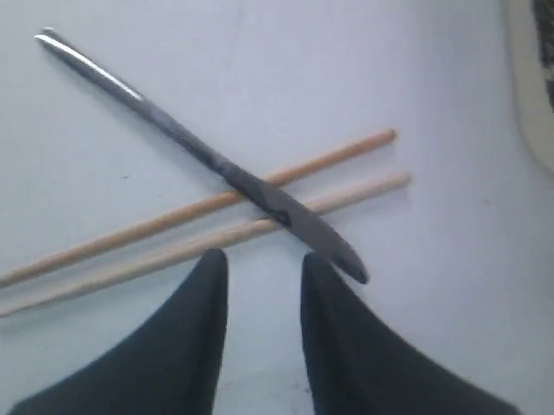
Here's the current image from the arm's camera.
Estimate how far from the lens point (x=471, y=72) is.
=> 26.8 centimeters
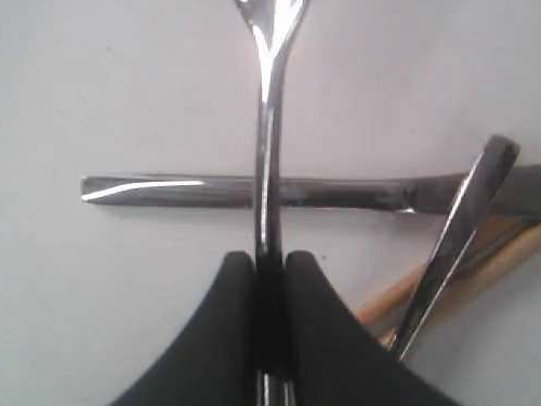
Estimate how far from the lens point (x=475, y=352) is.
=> 18.8 centimeters
